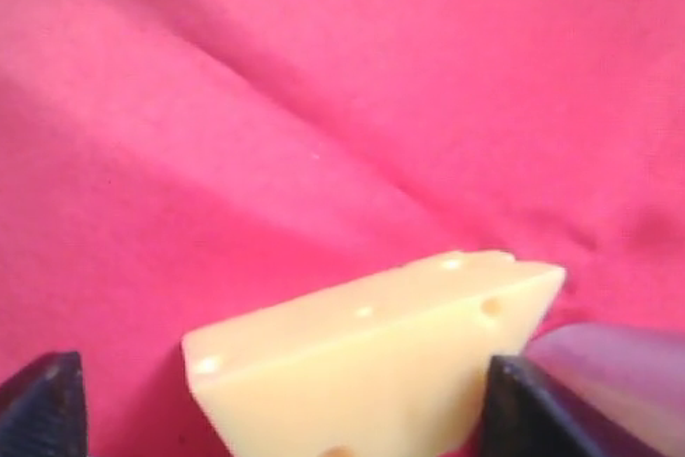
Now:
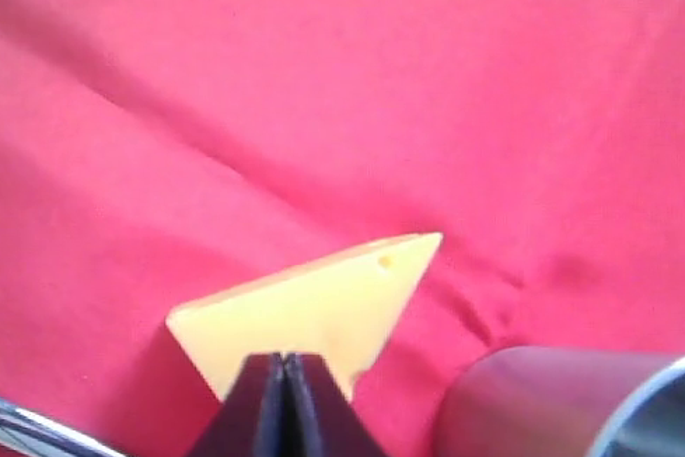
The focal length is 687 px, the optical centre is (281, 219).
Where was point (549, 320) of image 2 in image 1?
[622, 291]
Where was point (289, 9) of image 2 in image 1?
out of view
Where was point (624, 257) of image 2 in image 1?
out of view
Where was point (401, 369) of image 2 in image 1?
hidden
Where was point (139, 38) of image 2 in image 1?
out of view
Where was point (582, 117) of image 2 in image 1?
out of view
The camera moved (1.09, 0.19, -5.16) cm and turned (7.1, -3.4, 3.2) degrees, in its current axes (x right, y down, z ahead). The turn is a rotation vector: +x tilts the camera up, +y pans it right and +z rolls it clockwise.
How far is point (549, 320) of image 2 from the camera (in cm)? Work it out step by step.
In image 1: (622, 291)
Lens distortion: small
Without the rotation = (622, 291) rotated by (-7.1, 3.4, -3.2) degrees = (688, 361)
Shift in x = 688 - 549 = 139 px
Pixels from centre = 688 - 281 = 407 px
Depth = (focal length * move right - pixels from centre * move ahead) / shift = (687 * 1.09 - 407 * (-5.16)) / 139 = (748.83 - (-2100.12)) / 139 = 2848.95 / 139 = 20.5 cm
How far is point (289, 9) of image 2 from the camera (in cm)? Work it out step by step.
In image 1: out of view, so can't triangulate
Depth by eye ~ 19.9 cm
